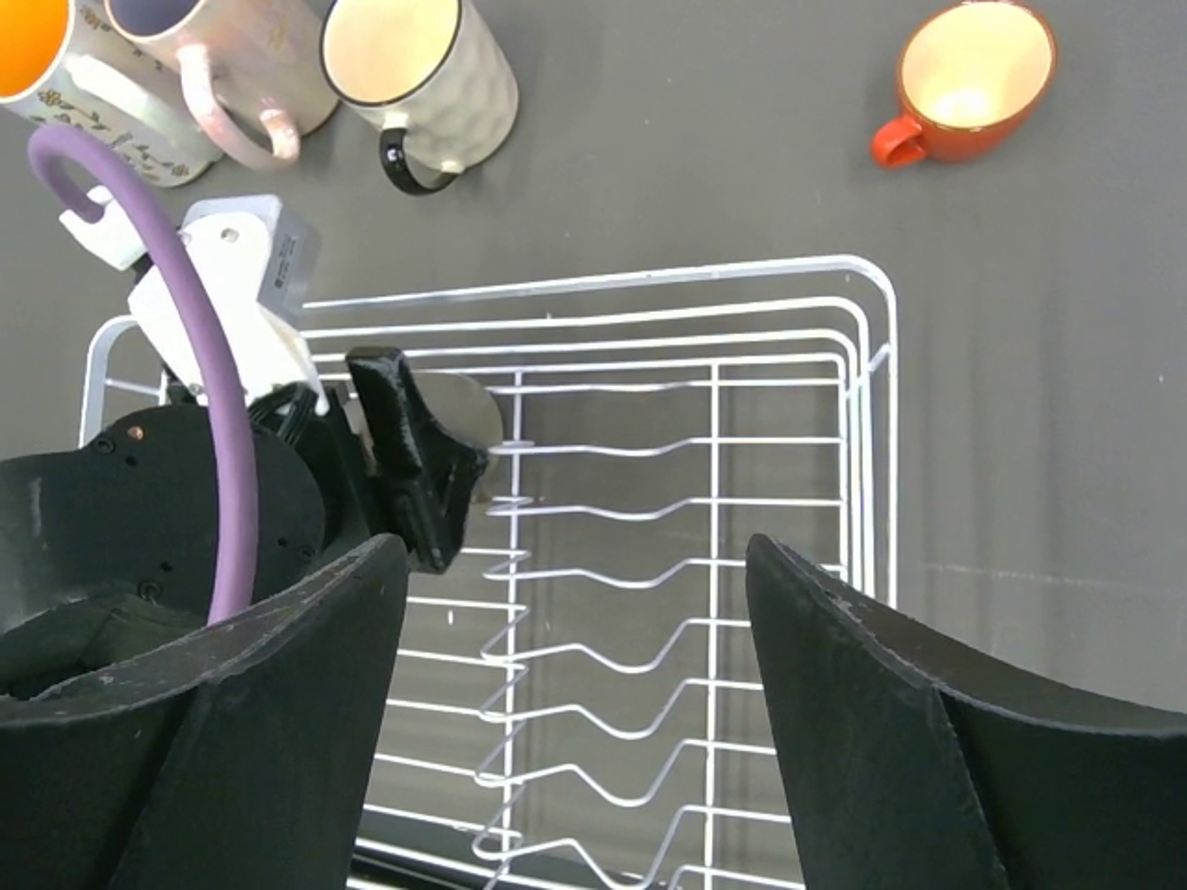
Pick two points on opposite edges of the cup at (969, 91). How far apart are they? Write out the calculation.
Actual span ≈ 6.1 cm
Edge pixels: (899, 68), (1031, 112)
Span in pixels = √((1031 − 899)² + (112 − 68)²) = 139 px
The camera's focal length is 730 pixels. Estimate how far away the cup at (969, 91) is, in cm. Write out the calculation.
Distance from the camera = focal length × actual span / span in pixels = 730 × 6.1 / 139 = 32.0 cm
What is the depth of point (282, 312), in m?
0.24
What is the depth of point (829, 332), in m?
0.38
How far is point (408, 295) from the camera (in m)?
0.46
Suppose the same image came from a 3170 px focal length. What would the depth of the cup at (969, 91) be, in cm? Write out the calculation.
Distance from the camera = focal length × actual span / span in pixels = 3170 × 6.1 / 139 = 139.1 cm
